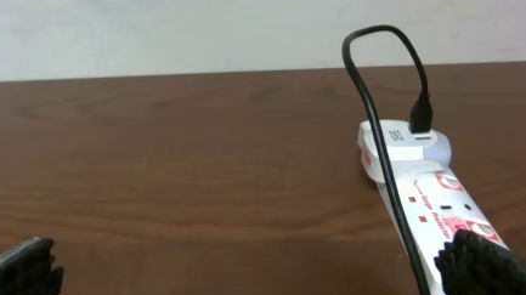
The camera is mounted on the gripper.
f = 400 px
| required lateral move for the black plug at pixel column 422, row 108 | Right. |
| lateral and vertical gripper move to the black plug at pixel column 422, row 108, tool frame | 151 millimeters to the right, 50 millimeters down. |
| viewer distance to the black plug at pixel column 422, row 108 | 329 millimeters. |
